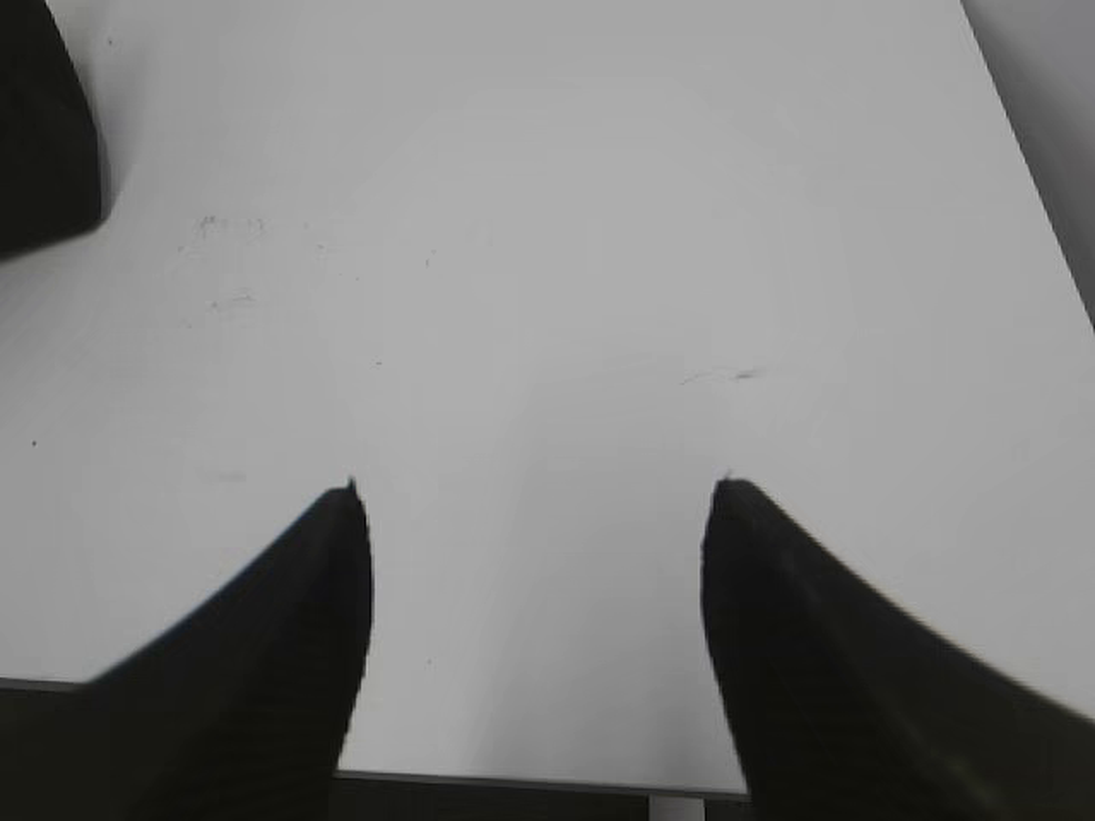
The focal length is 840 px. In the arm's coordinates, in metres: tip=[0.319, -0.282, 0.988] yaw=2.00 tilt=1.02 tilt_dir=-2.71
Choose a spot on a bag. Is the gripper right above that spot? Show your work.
Bag: at (43, 129)
Where the gripper would land: (533, 788)
Error right in the image ≈ -0.227 m
Error up in the image ≈ 0.276 m
Image right, in the arm's axes = (cos(yaw), sin(yaw)) = (cos(2.00), sin(2.00)) = (-0.416, 0.909)
Image up, in the arm's axes = (-sin(yaw), cos(yaw)) = (-0.909, -0.416)
Move = error right × image right + error up × image up = -0.227 × (-0.416, 0.909) + 0.276 × (-0.909, -0.416) = (-0.156, -0.321) m
Goal = tip + move = (0.319, -0.282) + (-0.156, -0.321) = (0.163, -0.603) m
Length of the move = √((-0.156)² + (-0.321)²) = 0.357 m
Lined up (within 0.02 m)? 0.357 ≥ 0.02, so no
